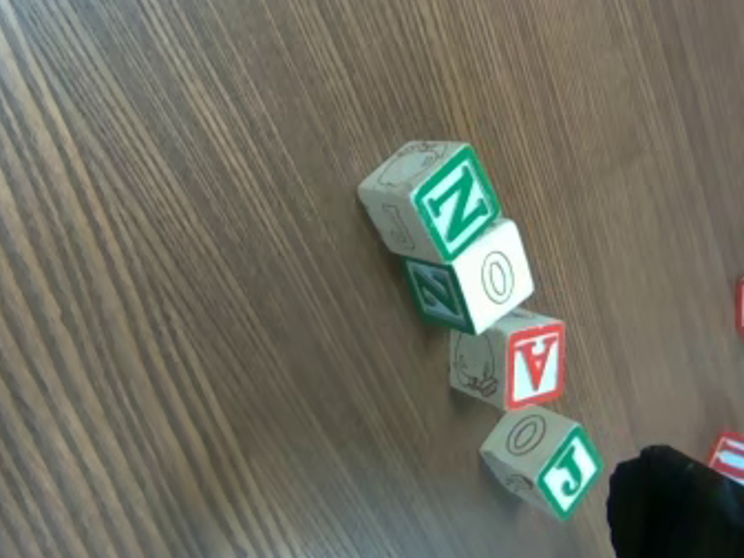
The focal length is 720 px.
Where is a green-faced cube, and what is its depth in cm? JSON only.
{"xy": [469, 292], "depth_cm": 23.8}
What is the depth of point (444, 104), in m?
0.262
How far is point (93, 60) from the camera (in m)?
0.200
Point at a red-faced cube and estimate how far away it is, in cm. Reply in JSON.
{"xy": [508, 360], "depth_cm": 25.2}
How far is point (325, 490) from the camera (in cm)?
25.8
